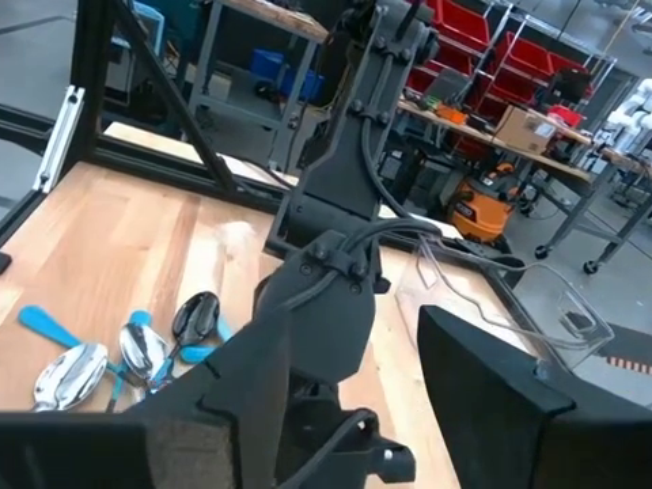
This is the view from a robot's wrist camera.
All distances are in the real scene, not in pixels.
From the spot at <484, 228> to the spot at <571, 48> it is 2.69 m.
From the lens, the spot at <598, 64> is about 4.55 m away.
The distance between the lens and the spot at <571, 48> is 4.49 m.
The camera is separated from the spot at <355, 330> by 0.23 m.
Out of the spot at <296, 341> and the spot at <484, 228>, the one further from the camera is the spot at <484, 228>.
